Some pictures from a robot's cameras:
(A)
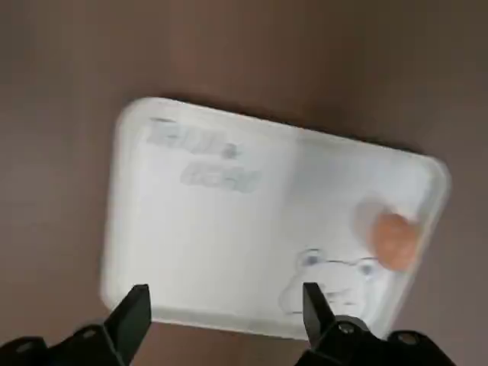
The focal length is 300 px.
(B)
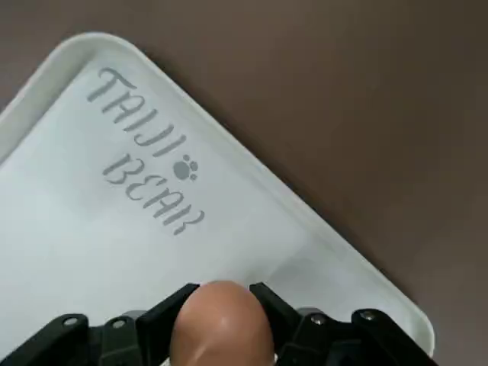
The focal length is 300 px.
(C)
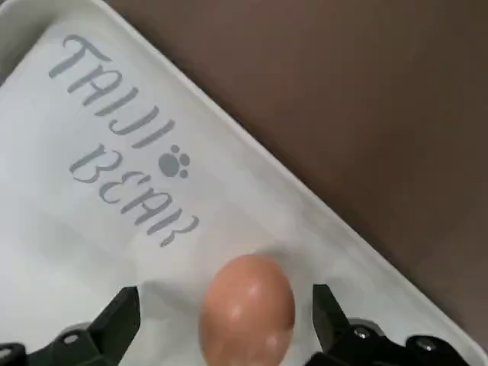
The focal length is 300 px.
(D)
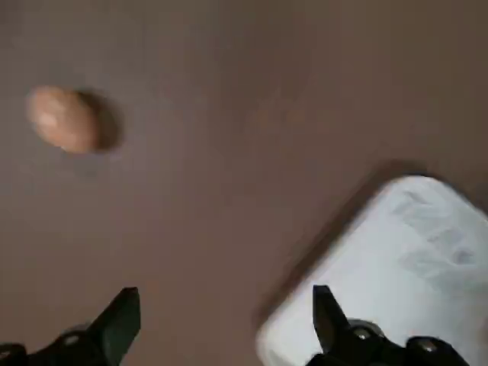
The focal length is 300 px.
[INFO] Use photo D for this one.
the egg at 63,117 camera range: 23.3 cm.
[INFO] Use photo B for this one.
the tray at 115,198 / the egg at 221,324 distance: 11.0 cm.
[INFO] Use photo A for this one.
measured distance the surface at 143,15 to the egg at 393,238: 29.5 cm.
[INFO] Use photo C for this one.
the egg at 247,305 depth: 12.4 cm.
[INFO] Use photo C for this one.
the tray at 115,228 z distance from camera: 14.9 cm.
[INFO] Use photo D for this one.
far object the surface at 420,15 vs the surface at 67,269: The surface at 67,269.
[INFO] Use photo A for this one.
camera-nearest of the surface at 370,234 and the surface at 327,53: The surface at 327,53.
